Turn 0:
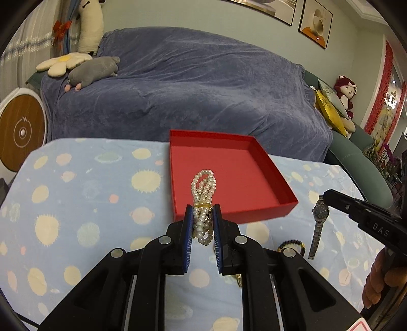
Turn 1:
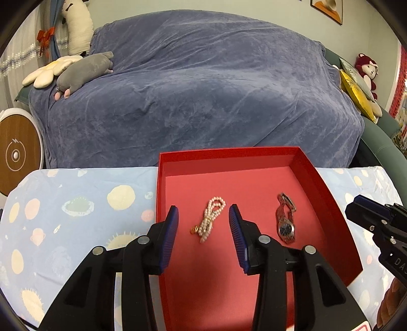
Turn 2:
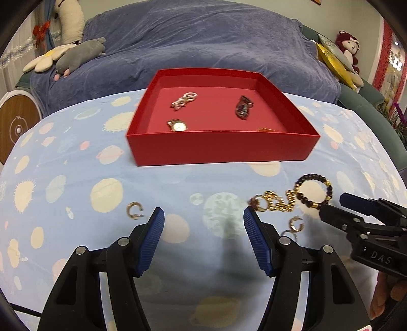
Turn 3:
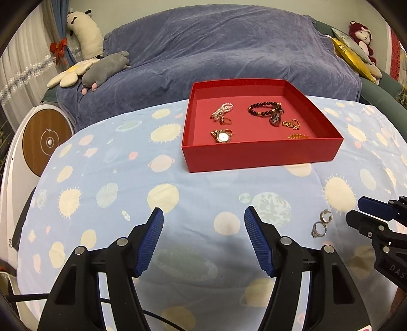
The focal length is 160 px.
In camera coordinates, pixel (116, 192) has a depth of 219 mm.
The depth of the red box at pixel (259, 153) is 192 mm.
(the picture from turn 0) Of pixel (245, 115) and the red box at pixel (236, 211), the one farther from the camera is pixel (245, 115).
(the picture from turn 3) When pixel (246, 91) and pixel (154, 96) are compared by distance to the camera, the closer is pixel (246, 91).
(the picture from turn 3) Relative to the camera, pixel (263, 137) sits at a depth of 256 mm.
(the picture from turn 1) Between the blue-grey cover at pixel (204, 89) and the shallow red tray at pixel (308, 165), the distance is 525 mm.
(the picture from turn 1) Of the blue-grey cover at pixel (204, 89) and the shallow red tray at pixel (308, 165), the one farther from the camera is the blue-grey cover.
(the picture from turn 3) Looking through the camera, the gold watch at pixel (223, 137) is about 247 mm away.
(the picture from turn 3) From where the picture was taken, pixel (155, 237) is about 98 mm away.
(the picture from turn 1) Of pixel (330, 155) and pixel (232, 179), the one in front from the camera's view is pixel (232, 179).
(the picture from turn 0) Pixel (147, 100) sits 747 mm from the camera.
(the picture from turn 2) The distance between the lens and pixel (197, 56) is 644 mm.
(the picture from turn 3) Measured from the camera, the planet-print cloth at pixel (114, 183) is 229 mm away.
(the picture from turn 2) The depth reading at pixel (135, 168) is 180 mm.
